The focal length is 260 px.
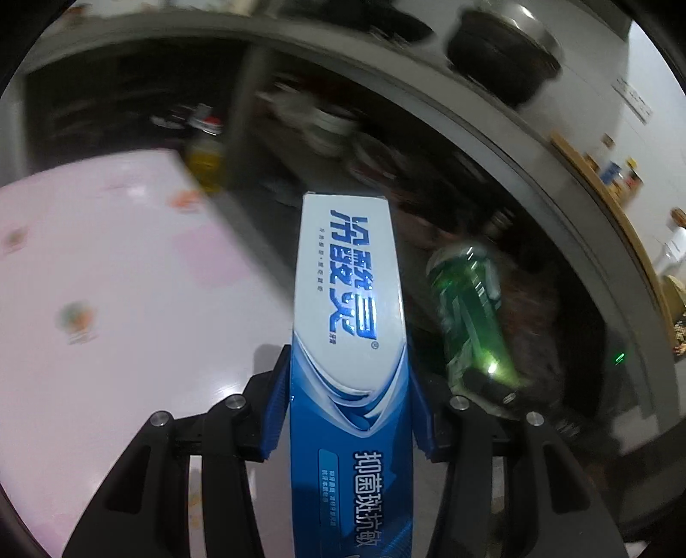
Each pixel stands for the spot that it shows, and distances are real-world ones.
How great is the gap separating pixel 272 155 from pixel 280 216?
0.977ft

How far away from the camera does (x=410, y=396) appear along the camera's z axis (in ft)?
0.31

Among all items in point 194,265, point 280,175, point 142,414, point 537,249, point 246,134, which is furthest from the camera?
point 280,175

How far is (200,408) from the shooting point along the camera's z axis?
0.19 m

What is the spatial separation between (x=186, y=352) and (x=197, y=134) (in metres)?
0.96

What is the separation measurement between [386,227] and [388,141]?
3.226 feet

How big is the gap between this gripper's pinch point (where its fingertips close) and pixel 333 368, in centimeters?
3.5

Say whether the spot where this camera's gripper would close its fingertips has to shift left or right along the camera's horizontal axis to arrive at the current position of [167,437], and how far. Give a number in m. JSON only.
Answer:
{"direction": "left", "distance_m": 0.052}

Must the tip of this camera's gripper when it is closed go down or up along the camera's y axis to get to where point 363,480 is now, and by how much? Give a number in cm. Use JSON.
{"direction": "down", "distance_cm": 3.4}

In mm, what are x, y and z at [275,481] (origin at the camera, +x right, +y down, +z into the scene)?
(-58, 165, 176)

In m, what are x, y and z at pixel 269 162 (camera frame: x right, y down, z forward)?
(-0.341, -0.584, 1.089)

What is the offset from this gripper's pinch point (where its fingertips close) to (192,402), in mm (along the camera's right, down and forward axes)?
(-131, 65, 57)

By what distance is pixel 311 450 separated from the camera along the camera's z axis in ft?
0.26

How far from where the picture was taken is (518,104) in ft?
1.39

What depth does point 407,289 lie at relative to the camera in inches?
25.78

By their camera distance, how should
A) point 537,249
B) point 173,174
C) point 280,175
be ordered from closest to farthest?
point 173,174 < point 537,249 < point 280,175

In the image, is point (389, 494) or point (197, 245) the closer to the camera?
point (389, 494)

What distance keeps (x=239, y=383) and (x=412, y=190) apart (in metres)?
0.59

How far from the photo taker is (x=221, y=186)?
3.446 ft

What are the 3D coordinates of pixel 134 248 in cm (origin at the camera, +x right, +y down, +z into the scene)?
(-24.8, -4.7, 23.8)

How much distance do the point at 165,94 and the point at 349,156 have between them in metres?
1.04

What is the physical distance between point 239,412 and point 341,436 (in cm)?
3.8

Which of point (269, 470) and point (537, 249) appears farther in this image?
point (537, 249)

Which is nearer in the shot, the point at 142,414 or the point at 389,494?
the point at 389,494

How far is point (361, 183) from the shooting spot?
30.69 inches

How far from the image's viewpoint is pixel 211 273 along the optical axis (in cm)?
27.2

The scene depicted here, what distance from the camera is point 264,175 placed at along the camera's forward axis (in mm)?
1143
